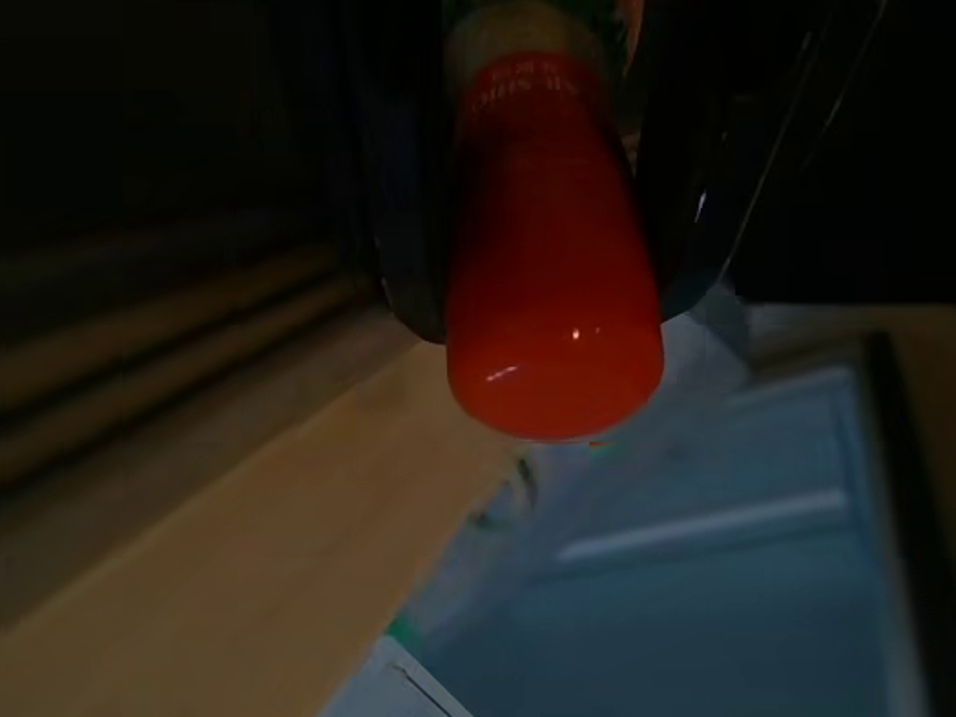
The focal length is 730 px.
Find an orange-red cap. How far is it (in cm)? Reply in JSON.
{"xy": [555, 347], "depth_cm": 7.0}
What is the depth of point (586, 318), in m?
0.069
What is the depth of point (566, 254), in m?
0.072
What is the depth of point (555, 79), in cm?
8.8
